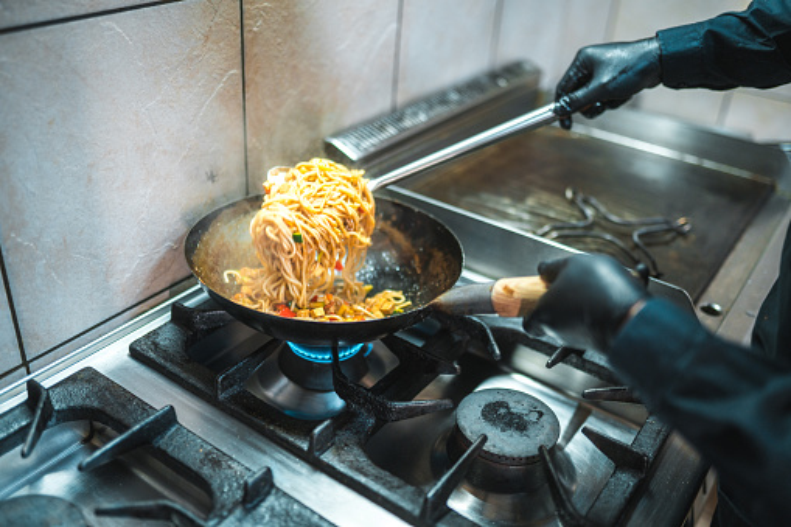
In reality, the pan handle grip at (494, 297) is three centimetres wide.
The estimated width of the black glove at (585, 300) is nine centimetres.
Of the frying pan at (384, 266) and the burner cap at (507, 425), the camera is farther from the frying pan.
